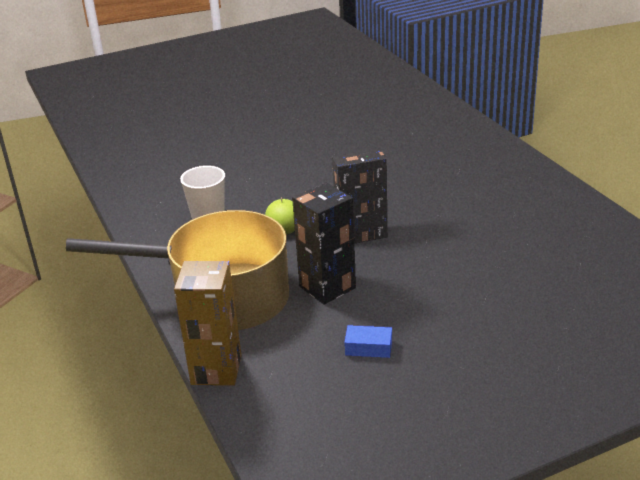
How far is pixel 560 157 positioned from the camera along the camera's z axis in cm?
323.1

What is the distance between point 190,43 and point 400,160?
92.5 cm

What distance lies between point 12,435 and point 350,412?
1.197 m

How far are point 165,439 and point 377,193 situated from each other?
0.893 metres

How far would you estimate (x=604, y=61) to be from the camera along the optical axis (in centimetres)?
389.8

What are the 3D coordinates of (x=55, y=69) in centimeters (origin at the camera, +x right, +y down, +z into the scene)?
(-72.5, -46.7, 252.4)

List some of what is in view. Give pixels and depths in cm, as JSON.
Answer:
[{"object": "box", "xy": [208, 322], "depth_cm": 135.7}, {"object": "block", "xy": [368, 341], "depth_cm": 145.3}]

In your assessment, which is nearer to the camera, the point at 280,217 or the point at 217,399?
the point at 217,399

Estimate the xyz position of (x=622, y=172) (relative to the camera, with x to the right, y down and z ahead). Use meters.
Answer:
(1.026, -0.229, 3.122)

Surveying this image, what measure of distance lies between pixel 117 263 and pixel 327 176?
3.615ft

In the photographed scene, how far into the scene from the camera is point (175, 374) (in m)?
2.387

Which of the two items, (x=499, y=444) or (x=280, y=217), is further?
(x=280, y=217)

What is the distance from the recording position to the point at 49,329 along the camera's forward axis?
2.572 m

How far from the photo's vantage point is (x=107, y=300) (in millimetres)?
2671

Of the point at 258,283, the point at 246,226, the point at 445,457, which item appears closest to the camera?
the point at 445,457

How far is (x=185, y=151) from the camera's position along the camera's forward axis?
208.1 cm

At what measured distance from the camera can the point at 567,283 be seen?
1596mm

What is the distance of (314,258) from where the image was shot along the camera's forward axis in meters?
1.545
